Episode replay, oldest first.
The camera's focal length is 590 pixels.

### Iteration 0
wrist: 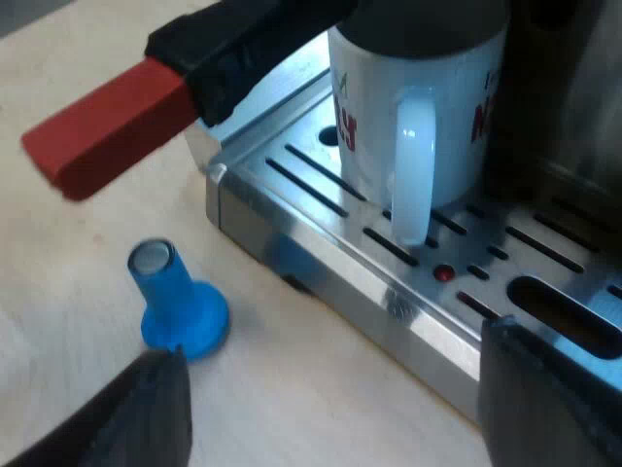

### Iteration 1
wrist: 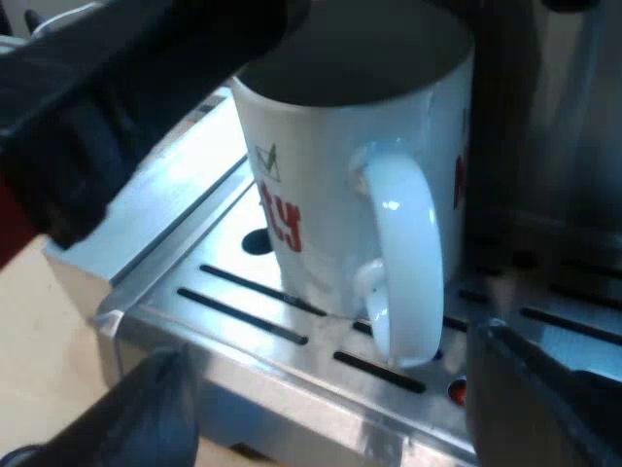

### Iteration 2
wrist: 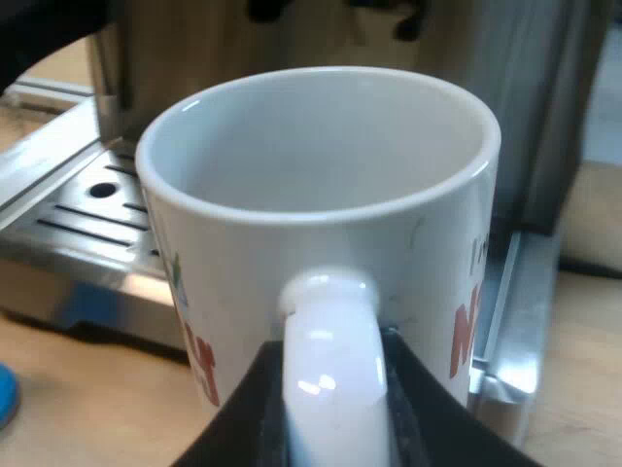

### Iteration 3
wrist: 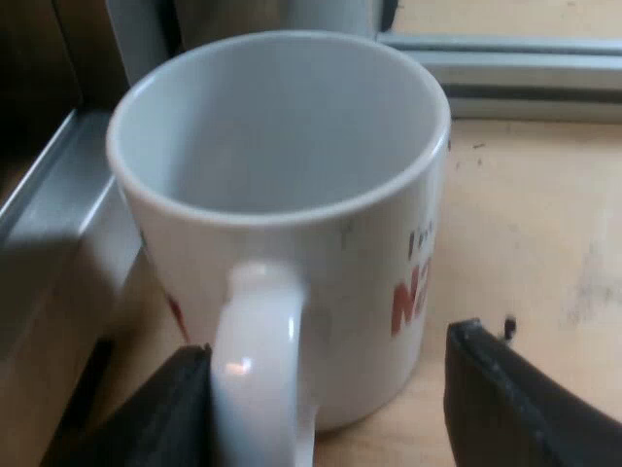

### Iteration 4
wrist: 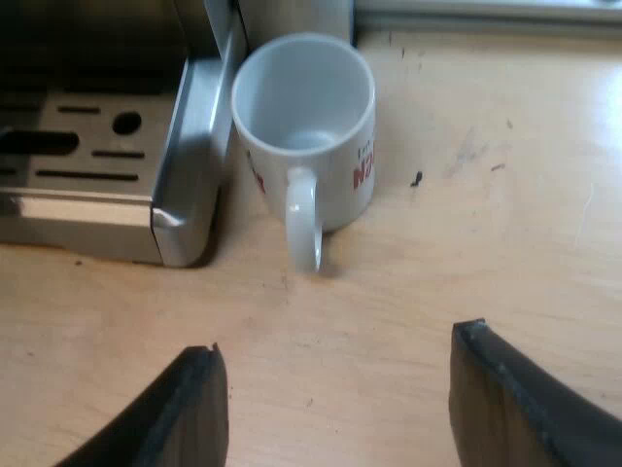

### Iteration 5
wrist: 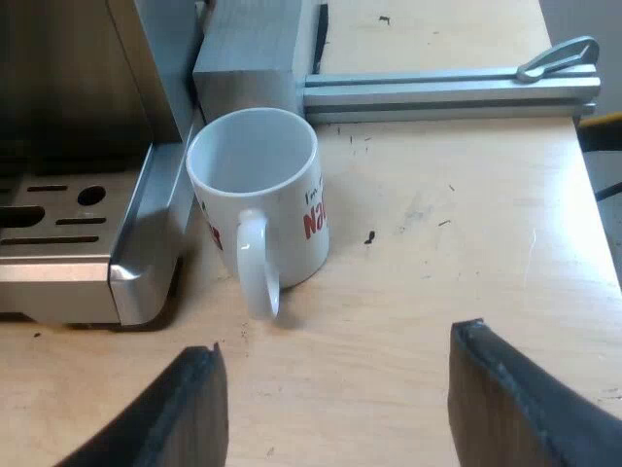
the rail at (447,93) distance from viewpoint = 48.3 cm.
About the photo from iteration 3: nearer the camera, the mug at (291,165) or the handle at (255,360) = The handle.
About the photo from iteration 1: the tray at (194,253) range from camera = 27.5 cm.
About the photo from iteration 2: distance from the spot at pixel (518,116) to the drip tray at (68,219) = 26.7 cm.
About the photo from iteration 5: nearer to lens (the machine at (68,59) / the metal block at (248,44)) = The machine.
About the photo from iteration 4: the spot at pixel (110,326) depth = 38.7 cm.
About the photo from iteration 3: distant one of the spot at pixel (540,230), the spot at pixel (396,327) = The spot at pixel (540,230).
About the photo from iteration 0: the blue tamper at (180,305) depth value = 31.9 cm.
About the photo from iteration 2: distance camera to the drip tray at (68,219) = 36.6 cm.
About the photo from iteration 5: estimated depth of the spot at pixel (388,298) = 39.7 cm.
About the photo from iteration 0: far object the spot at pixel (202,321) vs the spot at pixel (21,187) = The spot at pixel (21,187).
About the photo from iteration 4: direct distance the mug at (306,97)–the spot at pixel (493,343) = 29.4 cm.
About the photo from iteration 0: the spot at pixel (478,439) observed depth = 29.5 cm.
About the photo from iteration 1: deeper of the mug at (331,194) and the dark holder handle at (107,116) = The mug.
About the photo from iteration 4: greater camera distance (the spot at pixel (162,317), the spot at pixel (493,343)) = The spot at pixel (162,317).
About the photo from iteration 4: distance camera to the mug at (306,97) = 37.9 cm.
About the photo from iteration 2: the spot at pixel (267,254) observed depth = 11.1 cm.
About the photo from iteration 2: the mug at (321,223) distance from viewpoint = 10.9 cm.
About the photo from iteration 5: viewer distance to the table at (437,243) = 42.3 cm.
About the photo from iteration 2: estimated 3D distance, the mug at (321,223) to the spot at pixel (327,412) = 3.5 cm.
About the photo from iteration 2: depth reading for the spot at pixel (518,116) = 30.6 cm.
